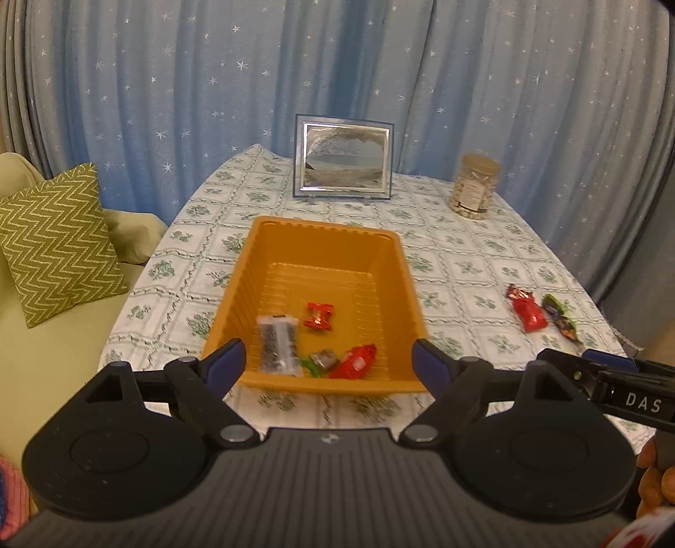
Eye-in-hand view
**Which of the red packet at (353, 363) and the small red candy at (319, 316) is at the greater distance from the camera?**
The small red candy.

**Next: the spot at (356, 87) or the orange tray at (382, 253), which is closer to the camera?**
The orange tray at (382, 253), by the look of it.

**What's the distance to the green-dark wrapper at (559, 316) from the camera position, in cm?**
I'd say 42.0 cm.

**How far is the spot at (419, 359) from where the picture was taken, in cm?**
Somewhere near 12.5 cm.

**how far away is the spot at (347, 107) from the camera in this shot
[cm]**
Estimated at 84.6 cm.

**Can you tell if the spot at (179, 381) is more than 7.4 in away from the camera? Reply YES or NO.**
NO

